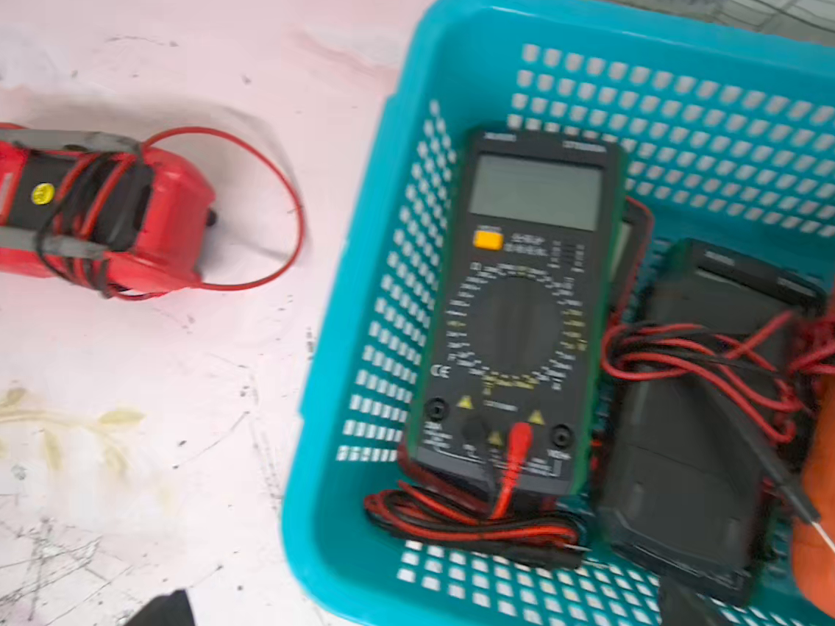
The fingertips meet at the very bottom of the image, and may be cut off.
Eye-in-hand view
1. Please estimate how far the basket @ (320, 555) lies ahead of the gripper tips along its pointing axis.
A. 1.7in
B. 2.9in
B. 2.9in
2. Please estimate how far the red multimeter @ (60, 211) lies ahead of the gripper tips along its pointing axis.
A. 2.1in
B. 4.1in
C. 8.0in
C. 8.0in
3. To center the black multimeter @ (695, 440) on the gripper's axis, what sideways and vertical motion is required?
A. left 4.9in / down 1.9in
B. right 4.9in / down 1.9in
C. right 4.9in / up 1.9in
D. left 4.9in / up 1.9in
B. right 4.9in / down 1.9in
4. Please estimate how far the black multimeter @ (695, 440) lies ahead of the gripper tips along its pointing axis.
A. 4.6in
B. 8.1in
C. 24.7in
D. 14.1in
A. 4.6in
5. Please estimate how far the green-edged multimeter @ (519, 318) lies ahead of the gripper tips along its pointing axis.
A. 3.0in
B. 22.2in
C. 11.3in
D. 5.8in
D. 5.8in
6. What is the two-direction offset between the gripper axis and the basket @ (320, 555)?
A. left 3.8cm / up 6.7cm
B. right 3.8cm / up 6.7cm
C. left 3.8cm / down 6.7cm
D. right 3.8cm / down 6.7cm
C. left 3.8cm / down 6.7cm
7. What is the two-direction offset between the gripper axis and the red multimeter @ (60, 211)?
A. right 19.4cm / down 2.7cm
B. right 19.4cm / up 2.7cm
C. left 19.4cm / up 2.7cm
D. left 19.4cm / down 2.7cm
C. left 19.4cm / up 2.7cm
